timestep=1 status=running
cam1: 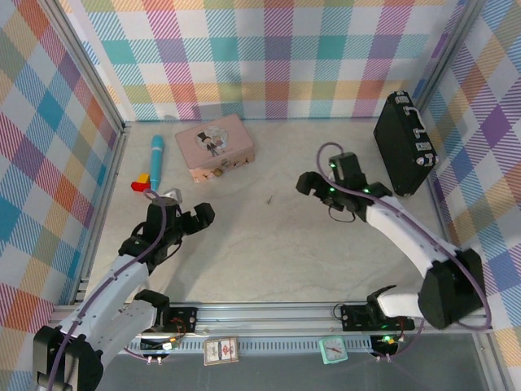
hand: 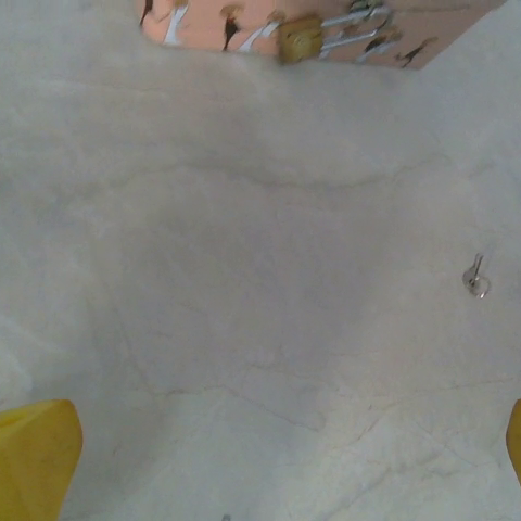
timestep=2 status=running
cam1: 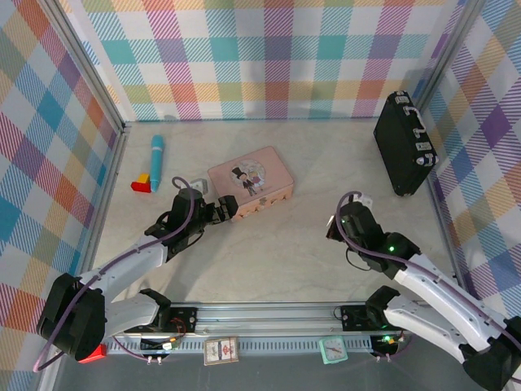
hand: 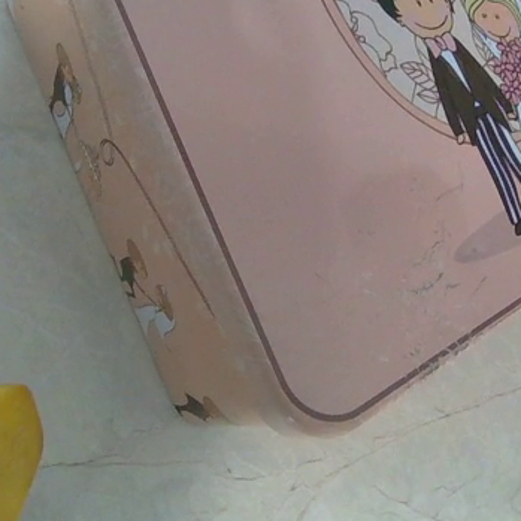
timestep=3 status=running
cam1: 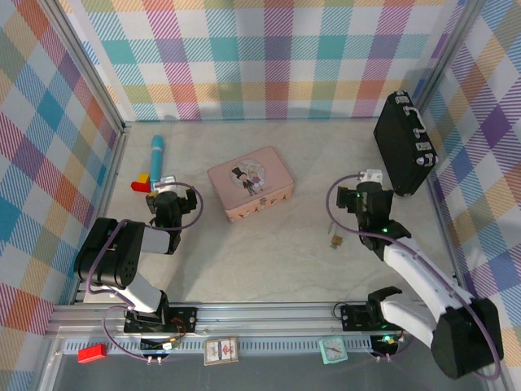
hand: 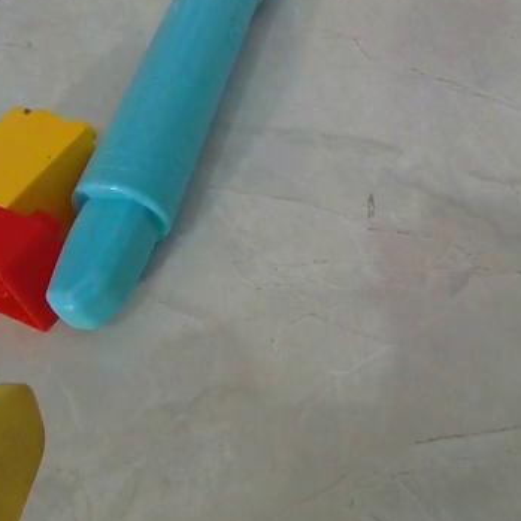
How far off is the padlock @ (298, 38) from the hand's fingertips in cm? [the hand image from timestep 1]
23.0

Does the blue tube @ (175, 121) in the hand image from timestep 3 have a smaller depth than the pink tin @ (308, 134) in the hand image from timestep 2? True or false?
False.

